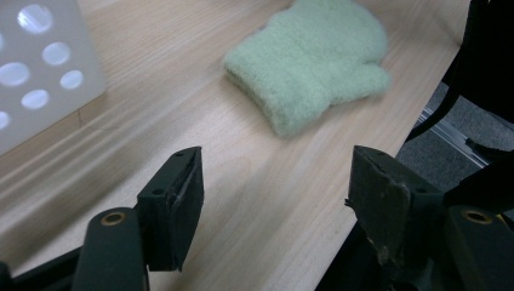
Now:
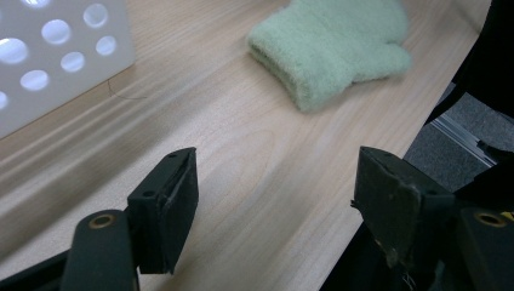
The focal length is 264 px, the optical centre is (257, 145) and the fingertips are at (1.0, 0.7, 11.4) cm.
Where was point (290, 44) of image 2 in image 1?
[265, 70]
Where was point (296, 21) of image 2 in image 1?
[272, 44]
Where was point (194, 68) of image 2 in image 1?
[169, 93]
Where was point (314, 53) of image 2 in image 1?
[290, 79]
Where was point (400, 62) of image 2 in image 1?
[379, 82]
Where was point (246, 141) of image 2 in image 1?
[221, 170]
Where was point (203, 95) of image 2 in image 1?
[177, 122]
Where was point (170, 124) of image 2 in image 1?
[143, 155]
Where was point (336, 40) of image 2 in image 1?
[313, 64]
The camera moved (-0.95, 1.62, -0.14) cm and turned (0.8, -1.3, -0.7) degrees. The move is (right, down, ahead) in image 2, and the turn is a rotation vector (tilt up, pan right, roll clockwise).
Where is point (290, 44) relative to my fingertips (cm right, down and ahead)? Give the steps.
Same point in image 1: (265, 70)
Lens distortion: small
With the camera's turn undone = (265, 70) rotated by (-0.8, 1.3, 0.7) degrees = (272, 74)
Shift in y = 74 − 44 = 30 px
Pixels from centre = 74 − 145 = -71 px
Depth = (focal length × move down − pixels from centre × move ahead) ÷ shift = (264 × 1.62 − (-71) × (-0.14)) ÷ 30 = (427.68 − 9.94) ÷ 30 = 417.74 ÷ 30 = 13.9 cm
Right of the camera = (x − centre x) × depth ÷ focal length = (290 − 257) × 13.9 ÷ 264 = 1.7 cm
Down from the camera = (y − centre y) × depth ÷ focal length = (44 − 145) × 13.9 ÷ 264 = -5.3 cm
From the fingertips = (right, down, depth) − fingertips = (1.7, -5.3, 13.9) − (1.0, 0.7, 11.4) = (0.7, -6.0, 2.5) cm
Is that point where the fingertips would close? no
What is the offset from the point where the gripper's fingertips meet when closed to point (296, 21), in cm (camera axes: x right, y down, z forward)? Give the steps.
Same point in image 1: (272, 44)
Lens distortion: small
With the camera's turn undone = (272, 44) rotated by (-0.8, 1.3, 0.7) degrees = (279, 48)
Shift in y = 48 − 21 = 27 px
Pixels from centre = 48 − 145 = -97 px
Depth = (focal length × move down − pixels from centre × move ahead) ÷ shift = (264 × 1.62 − (-97) × (-0.14)) ÷ 27 = (427.68 − 13.58) ÷ 27 = 414.1 ÷ 27 = 15.3 cm
Right of the camera = (x − centre x) × depth ÷ focal length = (296 − 257) × 15.3 ÷ 264 = 2.3 cm
Down from the camera = (y − centre y) × depth ÷ focal length = (21 − 145) × 15.3 ÷ 264 = -7.2 cm
From the fingertips = (right, down, depth) − fingertips = (2.3, -7.2, 15.3) − (1.0, 0.7, 11.4) = (1.3, -7.9, 3.9) cm
Is that point where the fingertips would close? no
